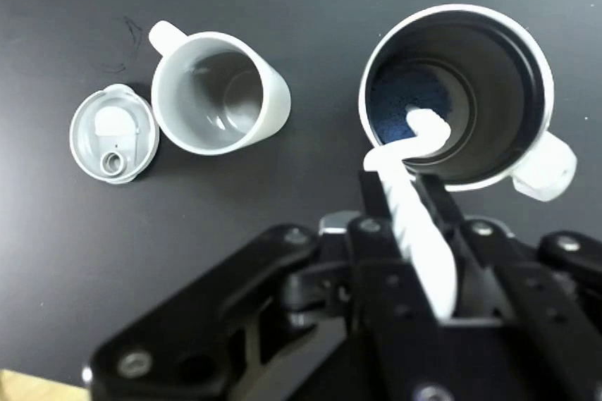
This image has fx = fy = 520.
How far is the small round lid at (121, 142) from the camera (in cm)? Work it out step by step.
Real size ~ 9.1 cm
Edges: (82, 103), (146, 167)
Size in pixels = sqrt((146 - 82)**2 + (167 - 103)**2) = 91 px
Depth = focal length * real size / size in pixels = 520 * 9.1 / 91 = 52.0 cm
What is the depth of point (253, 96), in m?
0.477
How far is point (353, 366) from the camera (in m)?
0.085
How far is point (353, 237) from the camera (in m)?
0.125
